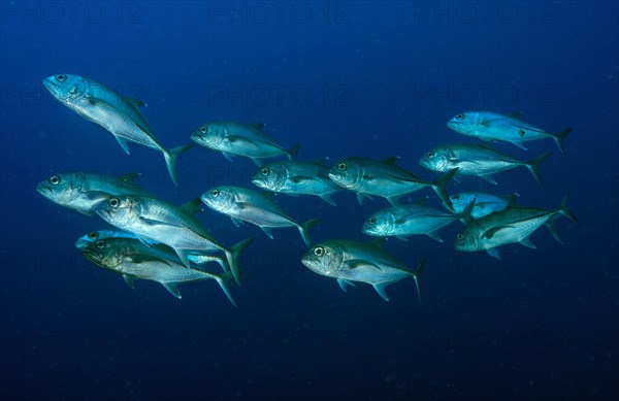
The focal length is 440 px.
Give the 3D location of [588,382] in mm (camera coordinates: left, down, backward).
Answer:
(-7534, 4930, -11766)

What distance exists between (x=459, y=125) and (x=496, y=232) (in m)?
1.70

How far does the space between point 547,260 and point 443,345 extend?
7855mm

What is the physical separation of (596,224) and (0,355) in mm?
25086

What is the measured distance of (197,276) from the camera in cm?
399

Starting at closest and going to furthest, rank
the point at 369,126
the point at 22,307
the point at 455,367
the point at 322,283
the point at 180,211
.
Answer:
1. the point at 180,211
2. the point at 455,367
3. the point at 322,283
4. the point at 22,307
5. the point at 369,126

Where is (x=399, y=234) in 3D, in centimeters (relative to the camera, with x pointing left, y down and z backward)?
(-112, 42, -542)

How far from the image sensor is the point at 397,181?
4785 mm

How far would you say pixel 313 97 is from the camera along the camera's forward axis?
46594mm

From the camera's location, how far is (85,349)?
559 inches

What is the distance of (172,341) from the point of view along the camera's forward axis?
42.9 feet

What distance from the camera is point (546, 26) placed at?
5000 centimetres

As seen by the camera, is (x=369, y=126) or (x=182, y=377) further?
(x=369, y=126)

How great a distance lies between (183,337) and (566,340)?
1159 centimetres

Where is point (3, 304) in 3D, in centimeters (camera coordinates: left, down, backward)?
(1230, 419, -1753)

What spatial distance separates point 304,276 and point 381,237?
9.92 m

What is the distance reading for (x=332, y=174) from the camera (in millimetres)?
4715

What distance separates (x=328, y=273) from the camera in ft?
13.8

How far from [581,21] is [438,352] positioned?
178 ft

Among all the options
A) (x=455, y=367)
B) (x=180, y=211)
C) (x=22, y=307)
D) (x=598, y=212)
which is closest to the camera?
(x=180, y=211)

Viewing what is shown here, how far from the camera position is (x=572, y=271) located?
16641mm

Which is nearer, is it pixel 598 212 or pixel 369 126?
pixel 598 212

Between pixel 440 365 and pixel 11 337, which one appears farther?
pixel 11 337
